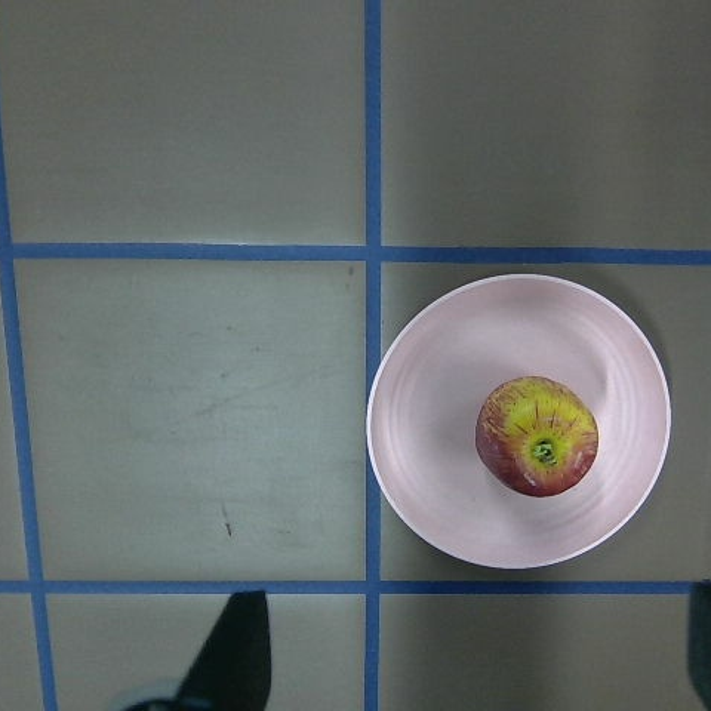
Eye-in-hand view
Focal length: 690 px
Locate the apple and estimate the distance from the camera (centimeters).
(535, 436), 40cm
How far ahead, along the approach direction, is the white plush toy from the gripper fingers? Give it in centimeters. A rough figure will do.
I don't see any white plush toy in this image.
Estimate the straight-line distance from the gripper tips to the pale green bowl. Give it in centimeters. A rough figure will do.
I don't see any pale green bowl in this image.
